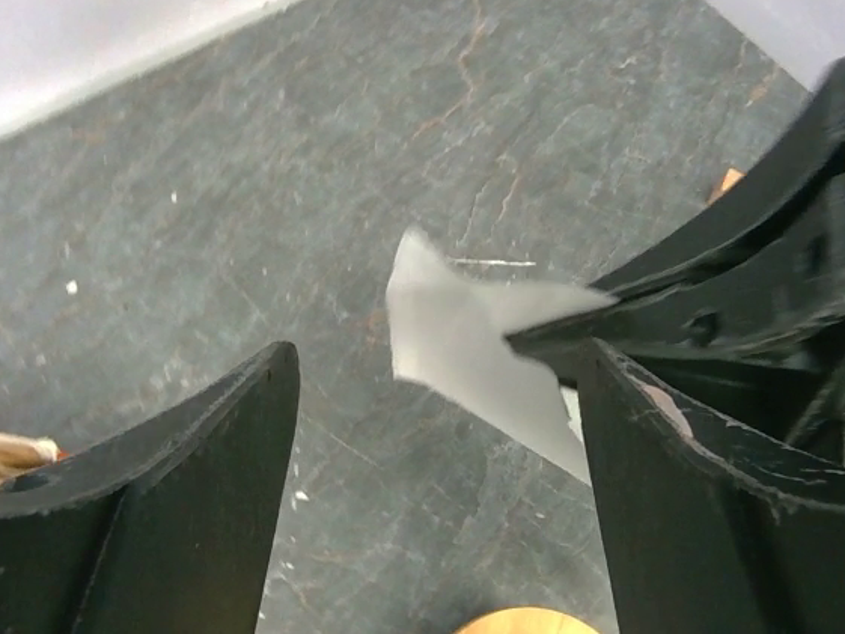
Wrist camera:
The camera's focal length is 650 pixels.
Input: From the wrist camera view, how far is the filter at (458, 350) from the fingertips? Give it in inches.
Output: 1.5
